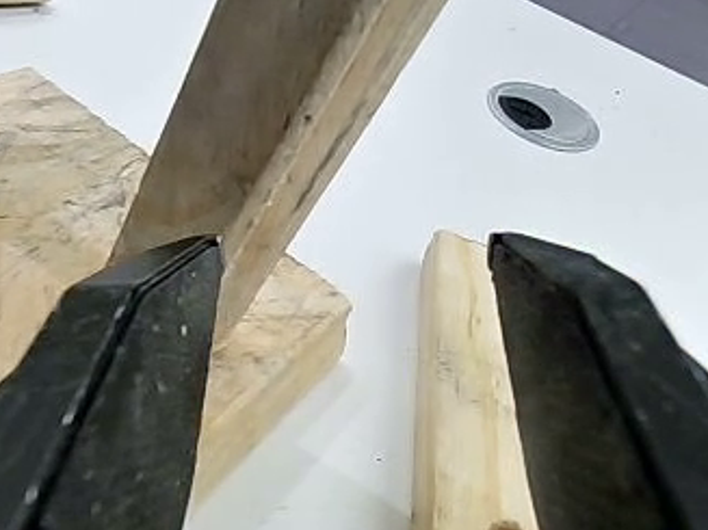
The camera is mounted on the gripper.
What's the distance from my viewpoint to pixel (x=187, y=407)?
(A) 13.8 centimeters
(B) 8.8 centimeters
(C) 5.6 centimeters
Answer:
B
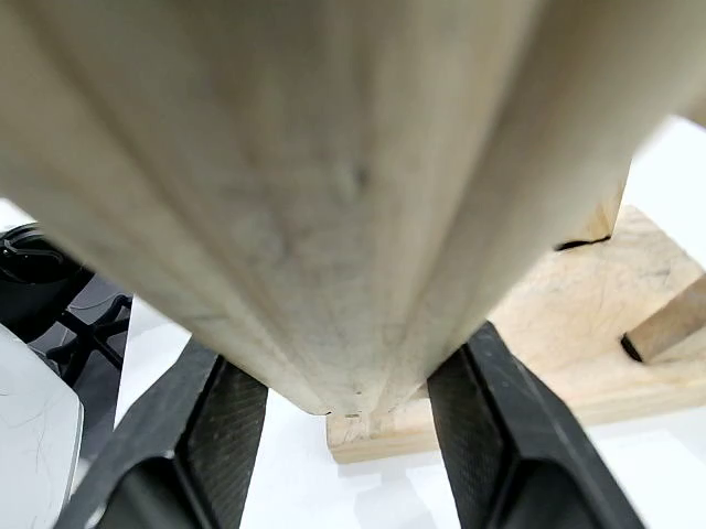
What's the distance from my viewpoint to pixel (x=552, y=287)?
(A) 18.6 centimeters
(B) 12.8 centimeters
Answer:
A
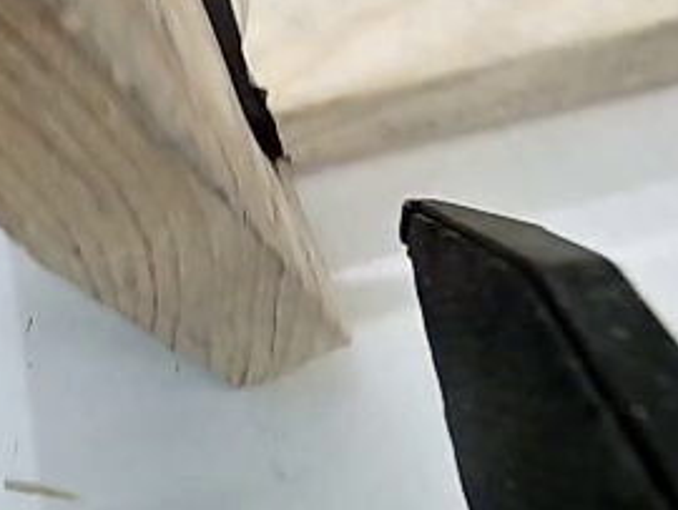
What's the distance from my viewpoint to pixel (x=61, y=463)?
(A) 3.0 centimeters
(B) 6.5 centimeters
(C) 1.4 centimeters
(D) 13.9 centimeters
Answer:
D
